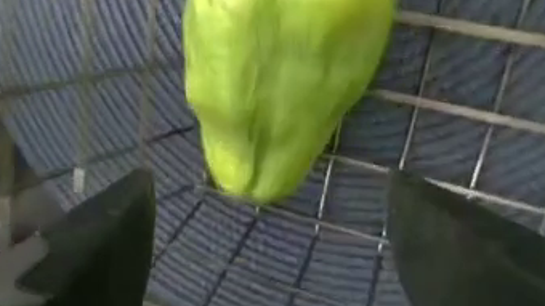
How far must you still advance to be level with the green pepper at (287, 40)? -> roughly 3.8 cm
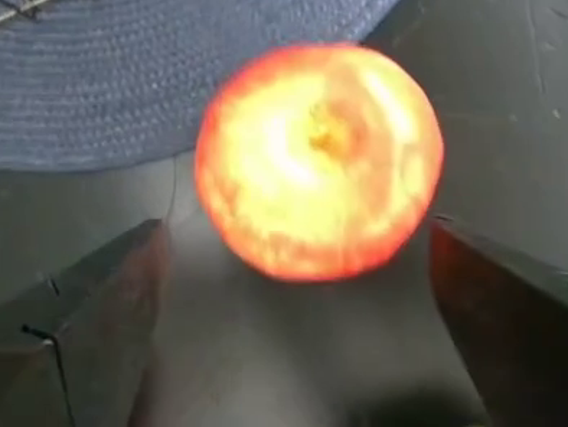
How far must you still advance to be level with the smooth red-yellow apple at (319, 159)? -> roughly 1.8 cm
